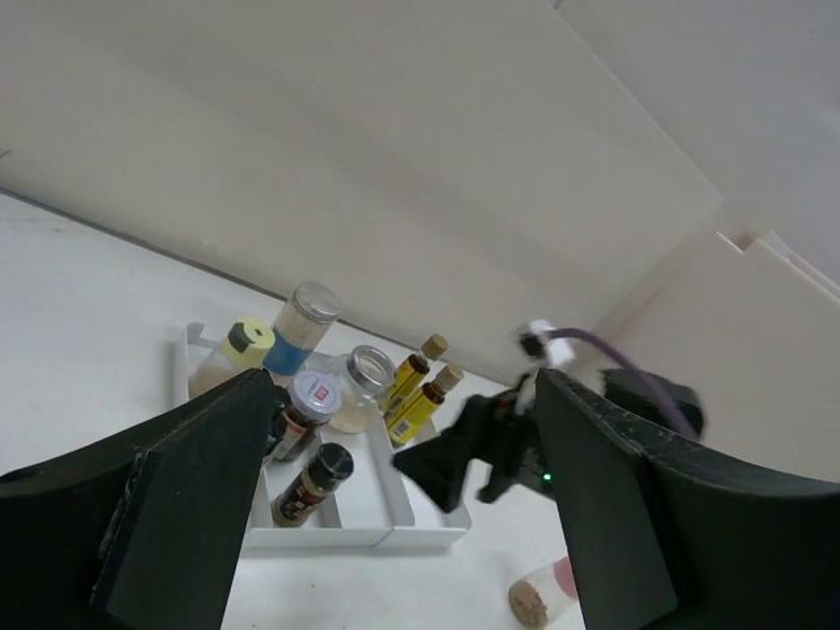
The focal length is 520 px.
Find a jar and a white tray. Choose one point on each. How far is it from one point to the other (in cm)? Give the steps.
Jar: at (307, 315), depth ≈ 57.9 cm
White tray: at (377, 508), depth ≈ 62.8 cm
Gap in the image plane ≈ 24.7 cm
Depth gap = 62.8 - 57.9 = 4.9 cm
Total distance = √(gap in the image plane² + depth gap²) = √(24.7² + 4.9²) = 25.2 cm
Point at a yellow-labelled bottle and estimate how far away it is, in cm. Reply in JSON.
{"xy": [412, 414], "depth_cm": 69.8}
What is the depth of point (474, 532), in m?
0.714
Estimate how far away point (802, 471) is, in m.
0.781
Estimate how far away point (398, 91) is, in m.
0.674
